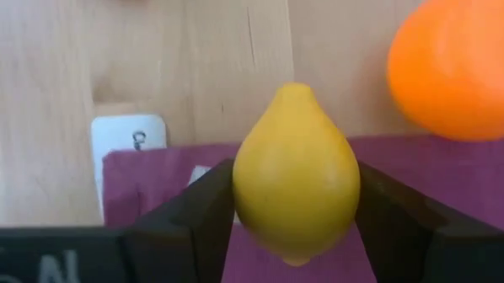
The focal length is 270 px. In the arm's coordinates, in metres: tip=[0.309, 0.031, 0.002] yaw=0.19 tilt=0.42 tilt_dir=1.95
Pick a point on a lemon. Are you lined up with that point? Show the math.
Lemon: pixel (296, 176)
Going straight down, the gripper lands at: (295, 175)
Gap right in the picture ≈ 0.000 m
Gap up in the picture ≈ 0.003 m
Picture right, in the arm's axes = (cos(yaw), sin(yaw)) = (cos(0.19), sin(0.19)) = (0.982, 0.189)
Picture up, in the arm's axes = (-sin(yaw), cos(yaw)) = (-0.189, 0.982)
Move = gap right × picture right + gap up × picture up = 0.000 × (0.982, 0.189) + 0.003 × (-0.189, 0.982) = (-0.001, 0.003) m
New position = tip + move = (0.309, 0.031) + (-0.001, 0.003) = (0.308, 0.034) m
Length of the move = √((-0.001)² + 0.003²) = 0.003 m
Lined up (within 0.02 m)? 0.003 < 0.02, so yes
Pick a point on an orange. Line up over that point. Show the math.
Orange: pixel (463, 60)
Going straight down, the gripper lands at: (295, 175)
Gap right in the picture ≈ 0.049 m
Gap up in the picture ≈ 0.037 m
Picture right, in the arm's axes = (cos(yaw), sin(yaw)) = (cos(0.19), sin(0.19)) = (0.982, 0.189)
Picture up, in the arm's axes = (-sin(yaw), cos(yaw)) = (-0.189, 0.982)
Move = gap right × picture right + gap up × picture up = 0.049 × (0.982, 0.189) + 0.037 × (-0.189, 0.982) = (0.041, 0.046) m
New position = tip + move = (0.309, 0.031) + (0.041, 0.046) = (0.350, 0.077) m
Length of the move = √(0.041² + 0.046²) = 0.062 m
Lined up before the move (within 0.02 m)? 0.062 ≥ 0.02, so no
